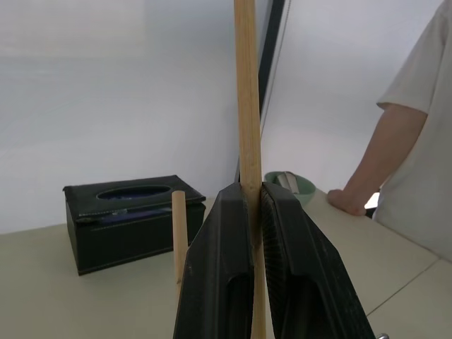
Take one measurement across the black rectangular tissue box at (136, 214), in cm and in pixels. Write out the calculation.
Real size ≈ 13.9 cm
Edge pixels: (133, 180), (140, 258)
Size in the image = √((140 − 133)² + (258 − 180)²) = 78 px
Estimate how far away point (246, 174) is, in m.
0.093
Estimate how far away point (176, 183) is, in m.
0.511
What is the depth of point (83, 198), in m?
0.423
